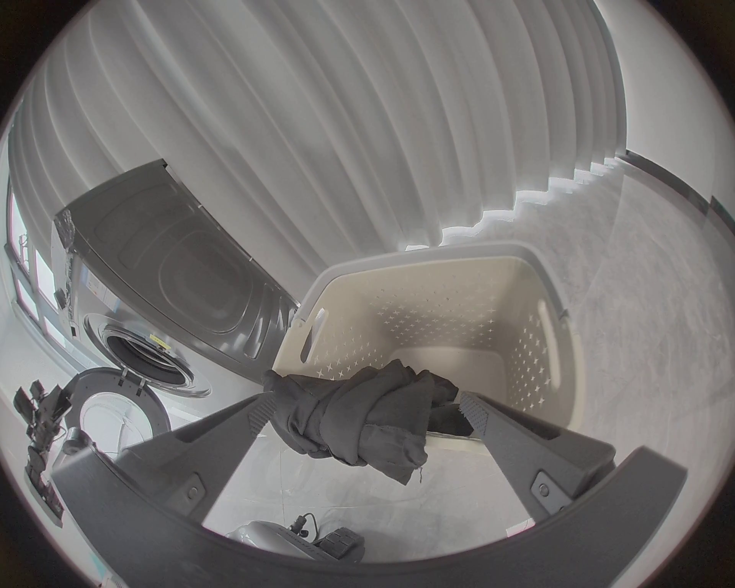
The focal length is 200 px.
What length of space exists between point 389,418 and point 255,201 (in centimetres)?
73.3

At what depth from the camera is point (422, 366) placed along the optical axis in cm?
52.7

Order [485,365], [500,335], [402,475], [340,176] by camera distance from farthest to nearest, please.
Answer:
1. [340,176]
2. [485,365]
3. [500,335]
4. [402,475]

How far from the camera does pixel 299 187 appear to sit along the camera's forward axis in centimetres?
58.1

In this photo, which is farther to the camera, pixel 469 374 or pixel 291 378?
pixel 469 374

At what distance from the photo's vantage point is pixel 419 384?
0.261 m

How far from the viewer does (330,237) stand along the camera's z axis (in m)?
0.715

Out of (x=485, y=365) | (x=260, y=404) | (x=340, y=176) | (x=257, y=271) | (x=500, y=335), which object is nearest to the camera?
(x=260, y=404)

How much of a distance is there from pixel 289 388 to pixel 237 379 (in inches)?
12.98

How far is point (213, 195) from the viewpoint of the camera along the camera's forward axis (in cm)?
49.2

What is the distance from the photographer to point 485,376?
1.421ft

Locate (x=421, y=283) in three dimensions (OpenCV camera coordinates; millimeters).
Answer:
(97, -18, 349)

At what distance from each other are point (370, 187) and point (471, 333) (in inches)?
20.57

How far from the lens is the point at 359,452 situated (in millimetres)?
181

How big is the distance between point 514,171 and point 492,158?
0.114 meters

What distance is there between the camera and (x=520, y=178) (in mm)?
667

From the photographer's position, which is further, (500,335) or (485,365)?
(485,365)

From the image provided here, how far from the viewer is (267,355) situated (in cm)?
53.4

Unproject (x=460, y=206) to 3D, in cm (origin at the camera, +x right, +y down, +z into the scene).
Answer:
(36.7, -34.4, 70.4)

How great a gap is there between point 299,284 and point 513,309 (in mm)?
726

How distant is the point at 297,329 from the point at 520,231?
2.816 feet

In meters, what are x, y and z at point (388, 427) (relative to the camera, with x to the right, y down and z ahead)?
(0.021, 0.132, 0.173)

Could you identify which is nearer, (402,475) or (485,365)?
(402,475)
